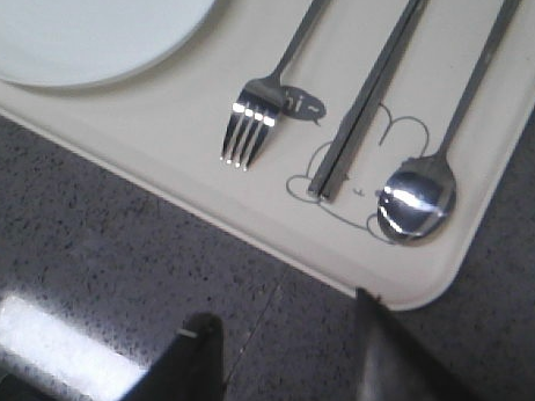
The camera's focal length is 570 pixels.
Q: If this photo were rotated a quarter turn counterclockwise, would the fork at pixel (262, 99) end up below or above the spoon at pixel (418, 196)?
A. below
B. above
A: A
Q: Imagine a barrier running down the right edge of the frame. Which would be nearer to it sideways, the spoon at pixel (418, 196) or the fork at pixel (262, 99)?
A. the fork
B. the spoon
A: B
